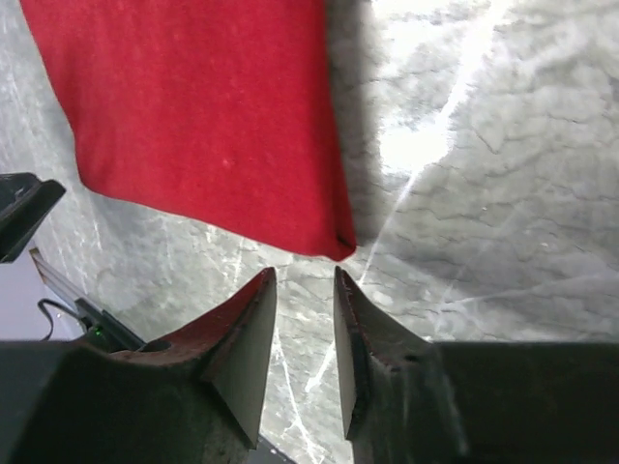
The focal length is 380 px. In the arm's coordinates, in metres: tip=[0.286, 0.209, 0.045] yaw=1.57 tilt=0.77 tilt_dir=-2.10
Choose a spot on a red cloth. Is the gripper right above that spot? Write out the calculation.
Red cloth: pixel (196, 101)
Where the gripper would land: (332, 257)
Error right in the picture ≈ -0.077 m
Error up in the picture ≈ 0.055 m
Picture right, in the arm's axes = (cos(yaw), sin(yaw)) = (cos(1.57), sin(1.57)) = (0.001, 1.000)
Picture up, in the arm's axes = (-sin(yaw), cos(yaw)) = (-1.000, 0.001)
Move = error right × picture right + error up × picture up = -0.077 × (0.001, 1.000) + 0.055 × (-1.000, 0.001) = (-0.055, -0.077) m
Goal = tip + move = (0.286, 0.209) + (-0.055, -0.077) = (0.231, 0.132) m
Length of the move = √((-0.055)² + (-0.077)²) = 0.095 m
Lined up (within 0.02 m)? 0.095 ≥ 0.02, so no
